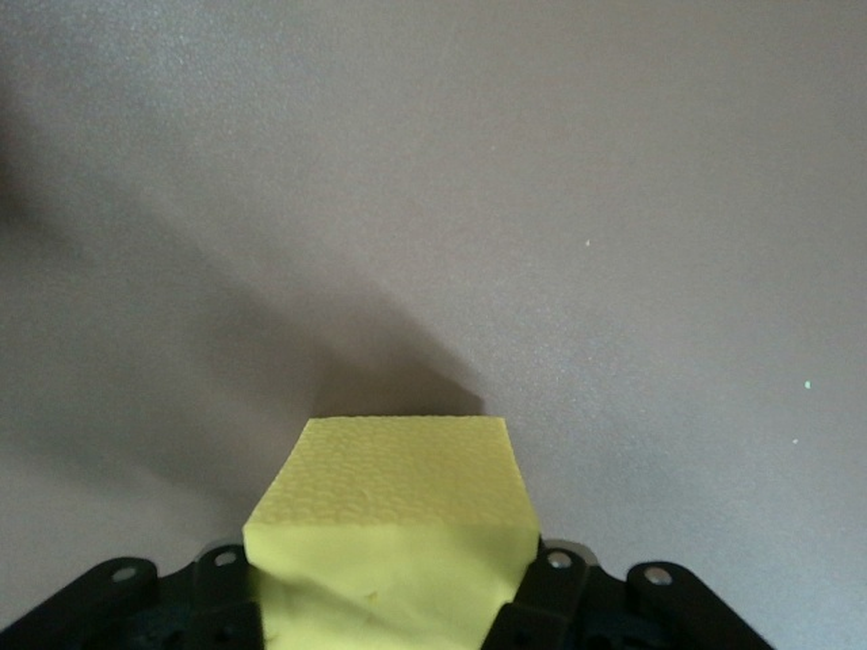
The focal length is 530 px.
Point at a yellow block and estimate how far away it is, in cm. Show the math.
Pixel: (393, 534)
Endpoints: (244, 533), (538, 533)
Apparent span = 538 - 244 = 294 px
Real span ~ 6.0 cm
Depth = focal length * real span / apparent span = 530 * 6.0 / 294 = 10.8 cm
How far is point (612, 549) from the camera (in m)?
0.190
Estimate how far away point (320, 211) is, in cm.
14.9
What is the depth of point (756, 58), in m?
0.159
